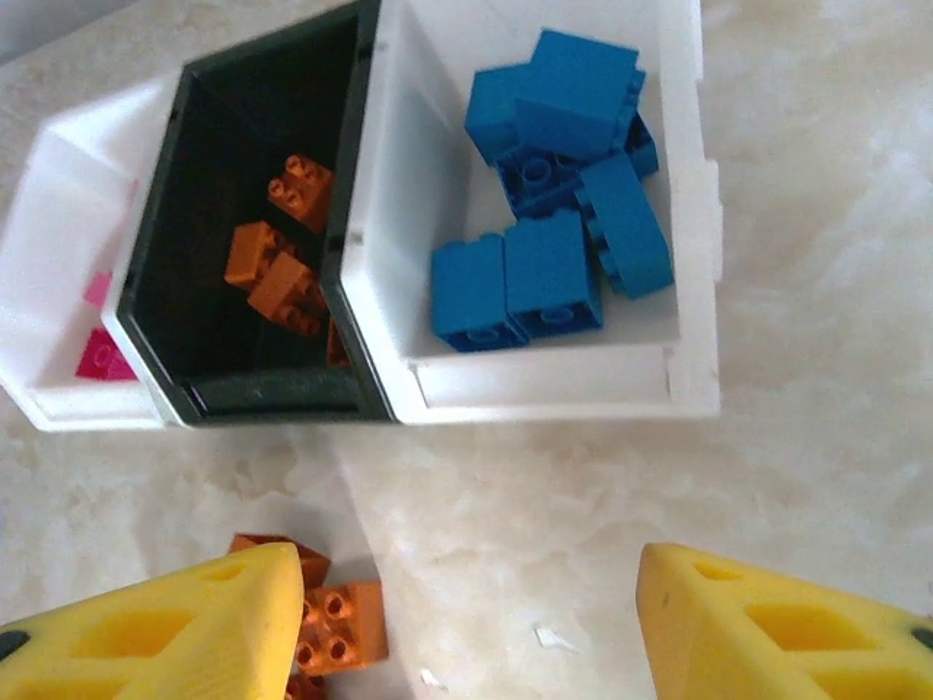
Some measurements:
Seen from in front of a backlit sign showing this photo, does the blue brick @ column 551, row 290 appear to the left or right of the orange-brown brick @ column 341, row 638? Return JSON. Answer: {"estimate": "right"}
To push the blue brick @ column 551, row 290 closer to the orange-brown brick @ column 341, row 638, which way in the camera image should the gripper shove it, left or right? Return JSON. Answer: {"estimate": "left"}
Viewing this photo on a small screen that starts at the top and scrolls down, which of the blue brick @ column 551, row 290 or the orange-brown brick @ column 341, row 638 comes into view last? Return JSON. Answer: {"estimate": "the orange-brown brick"}
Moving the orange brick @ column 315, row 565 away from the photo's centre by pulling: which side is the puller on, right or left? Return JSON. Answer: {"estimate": "left"}
